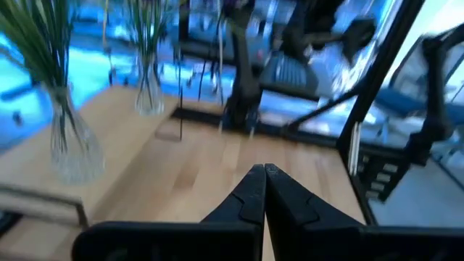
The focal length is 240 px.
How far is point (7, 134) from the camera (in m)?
1.702
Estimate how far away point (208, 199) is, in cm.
53.5
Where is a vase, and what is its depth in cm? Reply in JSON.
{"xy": [77, 162], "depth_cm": 34.1}
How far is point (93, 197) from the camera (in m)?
0.319
